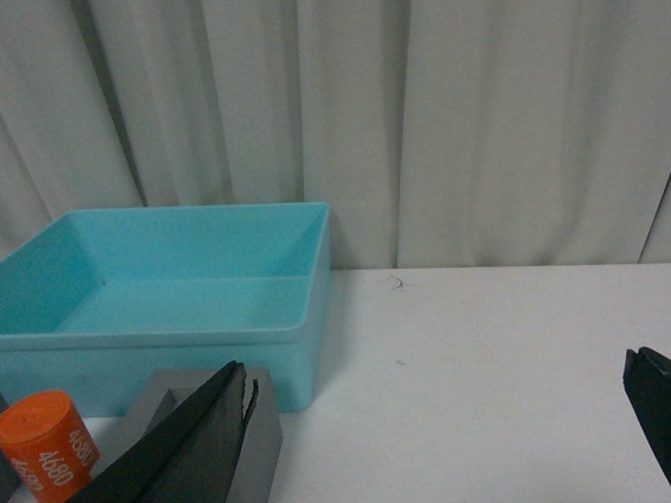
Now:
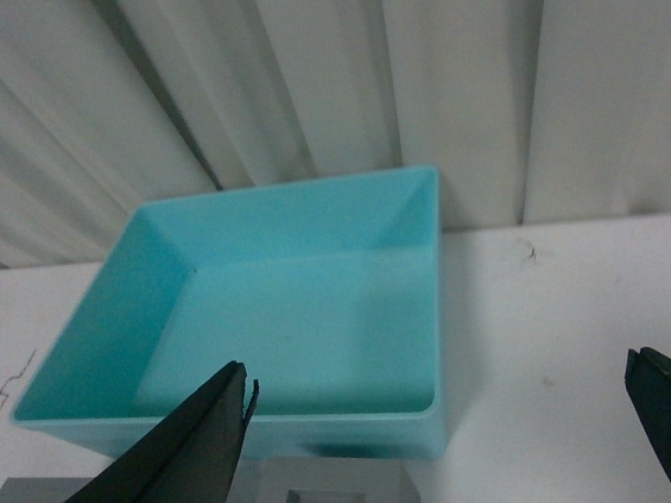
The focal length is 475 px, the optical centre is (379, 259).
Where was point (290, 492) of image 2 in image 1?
[167, 390]
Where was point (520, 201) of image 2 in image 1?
[393, 245]
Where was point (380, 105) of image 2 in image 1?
[290, 147]
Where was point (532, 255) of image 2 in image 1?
[400, 285]
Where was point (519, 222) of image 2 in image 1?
[394, 266]
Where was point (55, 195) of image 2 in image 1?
out of view
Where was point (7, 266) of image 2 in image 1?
out of view
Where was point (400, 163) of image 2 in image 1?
[302, 199]
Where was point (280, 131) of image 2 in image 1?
[209, 160]
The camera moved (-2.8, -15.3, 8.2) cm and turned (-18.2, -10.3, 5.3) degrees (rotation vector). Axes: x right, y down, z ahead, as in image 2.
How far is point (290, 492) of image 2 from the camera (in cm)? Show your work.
Same point in image 1: (167, 390)
Lens distortion: small
Without the rotation = (167, 390) rotated by (18.2, 10.3, -5.3) degrees = (274, 246)
Disparity in y = 246 - 492 = -246 px
Pixels from centre = 246 - 259 = -13 px
Depth = (focal length · move down - pixels from centre · move ahead) / disparity = (475 · (-15.3) - (-13) · 8.2) / (-246) = (-7267.5 - (-106.6)) / (-246) = -7160.9 / (-246) = 29.1 cm
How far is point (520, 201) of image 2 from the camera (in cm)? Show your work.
Same point in image 1: (393, 245)
Lens distortion: small
Without the rotation = (393, 245) rotated by (18.2, 10.3, -5.3) degrees = (475, 79)
Disparity in y = 79 - 201 = -122 px
Pixels from centre = 79 - 259 = -180 px
Depth = (focal length · move down - pixels from centre · move ahead) / disparity = (475 · (-15.3) - (-180) · 8.2) / (-122) = (-7267.5 - (-1476)) / (-122) = -5791.5 / (-122) = 47.5 cm
